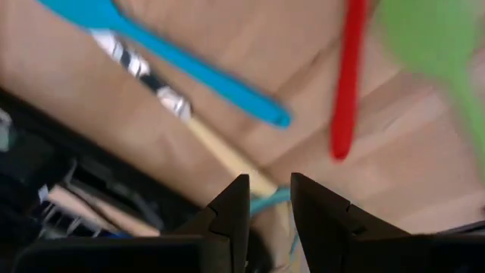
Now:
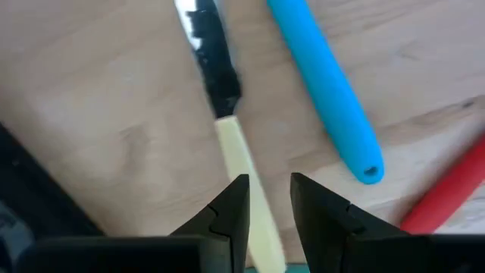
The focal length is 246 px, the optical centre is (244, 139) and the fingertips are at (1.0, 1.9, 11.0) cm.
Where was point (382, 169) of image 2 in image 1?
[287, 117]
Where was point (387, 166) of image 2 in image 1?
[294, 112]
